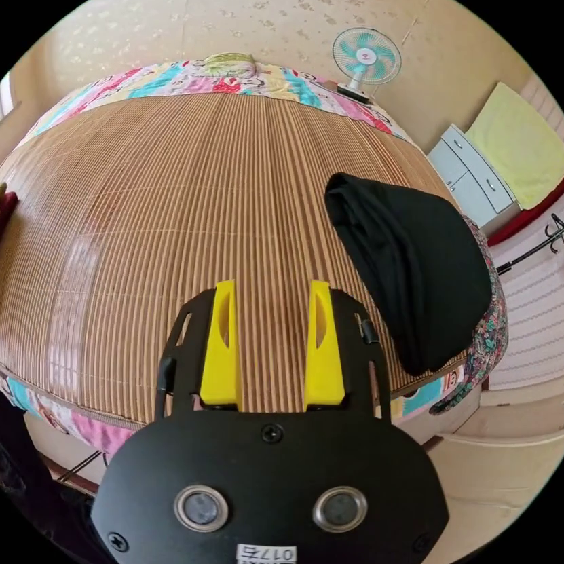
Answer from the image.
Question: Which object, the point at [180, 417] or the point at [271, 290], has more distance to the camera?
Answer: the point at [271, 290]

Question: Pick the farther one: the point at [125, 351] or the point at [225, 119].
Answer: the point at [225, 119]

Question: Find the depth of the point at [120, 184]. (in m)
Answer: approx. 0.214 m

